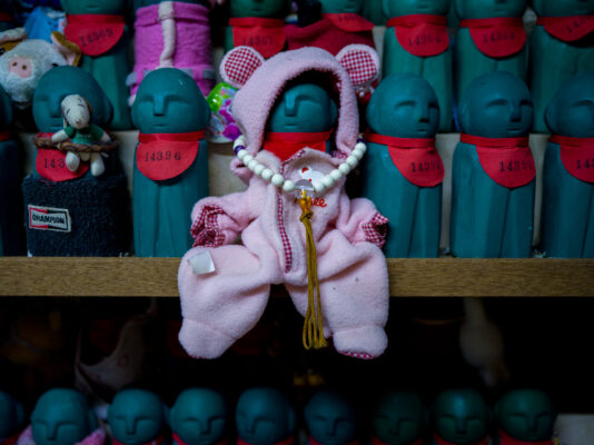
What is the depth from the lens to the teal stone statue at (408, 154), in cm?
62.8
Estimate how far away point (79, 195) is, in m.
0.632
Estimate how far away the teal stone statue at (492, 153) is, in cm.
62.9
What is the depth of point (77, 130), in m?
0.611
